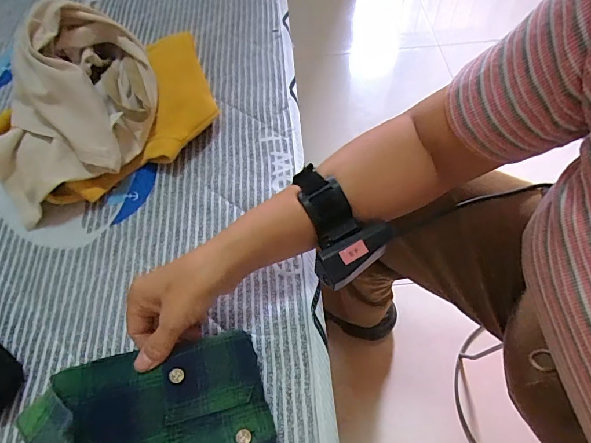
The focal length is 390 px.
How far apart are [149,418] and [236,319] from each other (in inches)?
4.36

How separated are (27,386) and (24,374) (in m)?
0.013

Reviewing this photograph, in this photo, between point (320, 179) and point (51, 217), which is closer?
point (320, 179)

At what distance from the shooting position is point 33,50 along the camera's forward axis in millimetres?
392

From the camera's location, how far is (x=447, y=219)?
0.387 metres

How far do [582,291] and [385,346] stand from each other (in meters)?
0.549

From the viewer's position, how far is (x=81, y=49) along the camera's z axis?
43.8 centimetres

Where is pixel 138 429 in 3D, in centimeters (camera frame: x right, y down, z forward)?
(-11.8, 15.7, 28.8)

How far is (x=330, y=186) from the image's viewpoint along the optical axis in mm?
328

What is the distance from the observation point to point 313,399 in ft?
1.092

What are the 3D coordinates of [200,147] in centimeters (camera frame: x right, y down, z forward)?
(-11.4, -8.8, 48.0)

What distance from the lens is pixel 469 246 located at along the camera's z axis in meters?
0.402

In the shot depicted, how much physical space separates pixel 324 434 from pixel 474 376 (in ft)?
1.675

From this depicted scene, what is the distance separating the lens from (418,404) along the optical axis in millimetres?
713

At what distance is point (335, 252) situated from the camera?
323 millimetres

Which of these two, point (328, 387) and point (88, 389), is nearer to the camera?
point (88, 389)

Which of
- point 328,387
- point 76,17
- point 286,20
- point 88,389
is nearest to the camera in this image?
point 88,389

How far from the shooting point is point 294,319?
1.203ft

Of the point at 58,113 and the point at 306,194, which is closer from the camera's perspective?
the point at 306,194

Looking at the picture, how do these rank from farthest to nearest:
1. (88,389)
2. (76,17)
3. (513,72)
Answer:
(76,17), (88,389), (513,72)

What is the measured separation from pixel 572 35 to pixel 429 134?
0.129m

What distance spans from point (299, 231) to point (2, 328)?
309 mm

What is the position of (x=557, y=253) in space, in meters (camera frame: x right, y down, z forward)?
(0.177, 0.022, 0.265)
